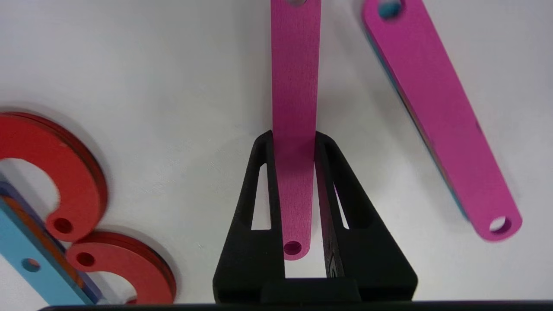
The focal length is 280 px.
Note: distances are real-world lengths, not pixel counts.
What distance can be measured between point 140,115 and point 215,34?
0.05m

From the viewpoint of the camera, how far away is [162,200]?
143 mm

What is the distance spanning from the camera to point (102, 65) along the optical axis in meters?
0.12

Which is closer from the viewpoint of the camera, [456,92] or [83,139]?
[456,92]

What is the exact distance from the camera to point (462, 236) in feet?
0.47

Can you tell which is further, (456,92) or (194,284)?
(194,284)

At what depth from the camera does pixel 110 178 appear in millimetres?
139

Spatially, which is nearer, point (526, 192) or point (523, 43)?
point (523, 43)

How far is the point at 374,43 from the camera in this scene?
112mm

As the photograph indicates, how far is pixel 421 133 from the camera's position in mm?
125

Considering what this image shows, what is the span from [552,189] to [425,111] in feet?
0.27

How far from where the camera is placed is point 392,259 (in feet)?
0.23

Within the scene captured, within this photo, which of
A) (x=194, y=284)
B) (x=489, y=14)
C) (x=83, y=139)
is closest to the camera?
(x=489, y=14)

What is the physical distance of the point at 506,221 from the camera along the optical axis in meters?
0.13

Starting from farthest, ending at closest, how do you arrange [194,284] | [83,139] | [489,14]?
1. [194,284]
2. [83,139]
3. [489,14]

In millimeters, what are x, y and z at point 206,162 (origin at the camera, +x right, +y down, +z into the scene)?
(-32, 4, 134)

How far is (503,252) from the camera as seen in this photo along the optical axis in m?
0.15

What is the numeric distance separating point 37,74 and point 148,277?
113 mm

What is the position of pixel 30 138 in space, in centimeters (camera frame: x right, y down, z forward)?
(-10.9, -0.7, 12.4)

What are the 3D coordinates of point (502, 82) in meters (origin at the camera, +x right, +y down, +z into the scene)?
(0.096, -0.030, 0.116)

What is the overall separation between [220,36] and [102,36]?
0.05 meters

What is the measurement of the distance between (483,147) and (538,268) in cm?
9.0

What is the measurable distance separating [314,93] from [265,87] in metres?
0.03
